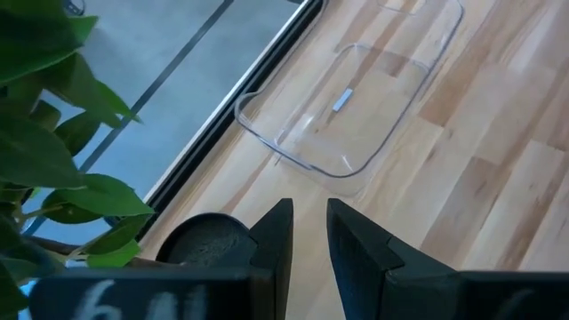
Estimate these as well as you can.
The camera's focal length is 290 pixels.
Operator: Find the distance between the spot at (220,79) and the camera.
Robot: Somewhere near 170.3 cm.
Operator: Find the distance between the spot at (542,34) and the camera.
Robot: Somewhere near 38.9 cm.
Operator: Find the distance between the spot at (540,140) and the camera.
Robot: Somewhere near 33.9 cm.
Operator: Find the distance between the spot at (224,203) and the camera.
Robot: Somewhere near 41.3 cm.
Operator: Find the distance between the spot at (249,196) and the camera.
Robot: Somewhere near 40.8 cm.
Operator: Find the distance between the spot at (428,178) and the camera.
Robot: Somewhere near 35.5 cm.
